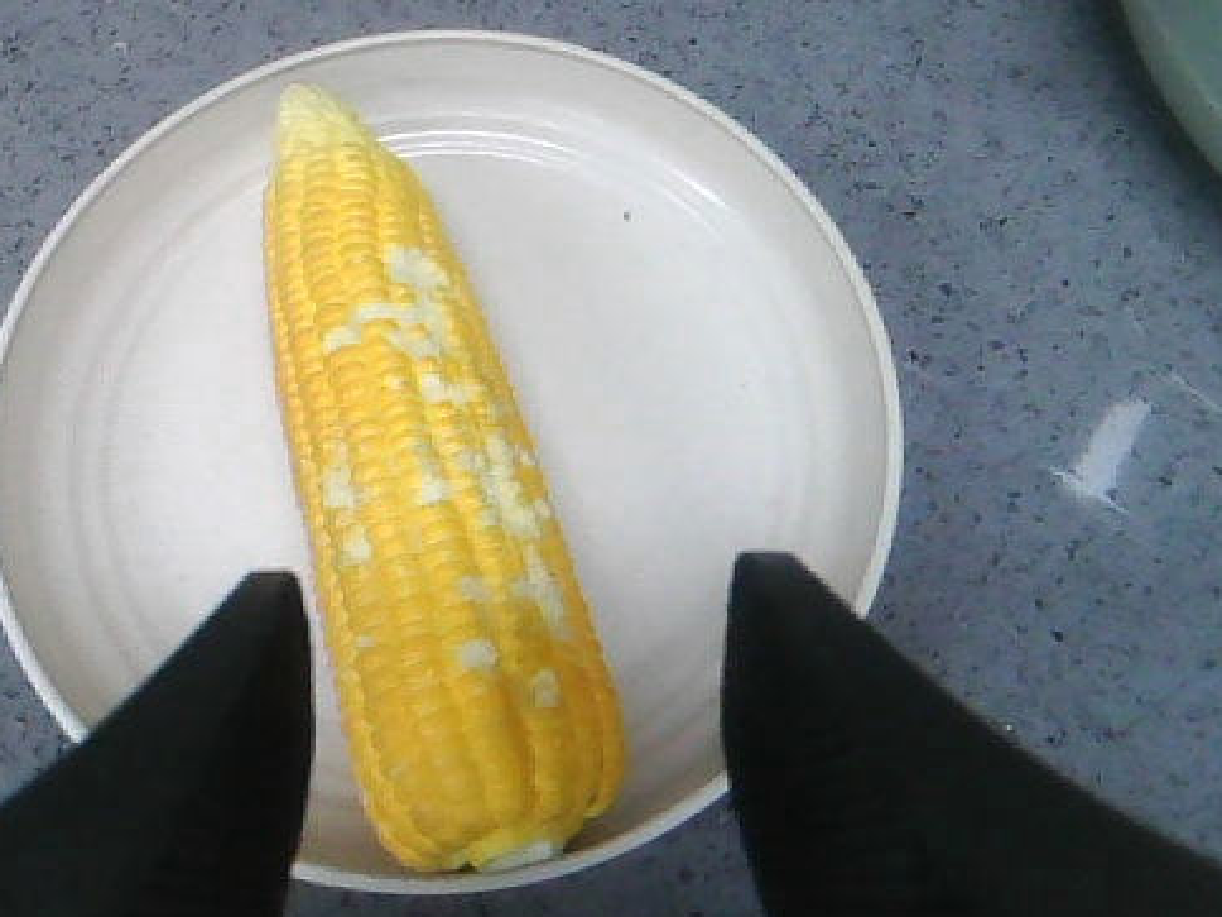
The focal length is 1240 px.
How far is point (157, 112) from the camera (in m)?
0.326
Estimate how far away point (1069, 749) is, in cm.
25.3
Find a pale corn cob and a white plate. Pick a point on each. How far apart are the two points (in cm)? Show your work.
Pale corn cob: pixel (473, 675), depth: about 20.5 cm
White plate: pixel (690, 334), depth: about 28.5 cm
Difference across the image: about 7.3 cm
Depth difference = 28.5 - 20.5 = 8.0 cm
Straight-line distance = sqrt(difference across the image^2 + depth difference^2) = sqrt(7.3^2 + 8.0^2) = 10.8 cm
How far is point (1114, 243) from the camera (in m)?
0.305
